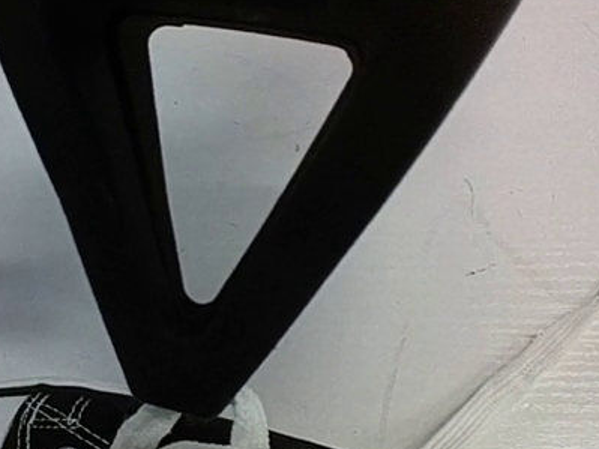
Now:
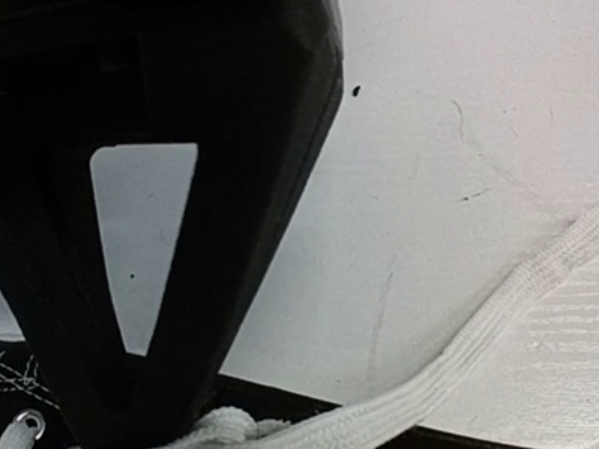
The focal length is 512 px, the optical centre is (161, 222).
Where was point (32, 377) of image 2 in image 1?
[76, 418]
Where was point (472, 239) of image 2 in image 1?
[476, 310]
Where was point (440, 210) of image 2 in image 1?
[450, 283]
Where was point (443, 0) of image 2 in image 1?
hidden
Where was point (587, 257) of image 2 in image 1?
[576, 330]
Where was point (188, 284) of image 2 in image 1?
moved
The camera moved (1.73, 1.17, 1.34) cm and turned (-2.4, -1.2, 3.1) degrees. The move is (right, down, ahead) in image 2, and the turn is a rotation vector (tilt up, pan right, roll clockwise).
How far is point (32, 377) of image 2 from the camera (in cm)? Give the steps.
Match in image 1: (76, 418)
Lens distortion: too large to triangulate
Estimated depth ≈ 13.4 cm
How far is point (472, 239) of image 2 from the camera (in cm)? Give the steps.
Match in image 1: (476, 310)
Lens distortion: too large to triangulate
Estimated depth ≈ 12.6 cm
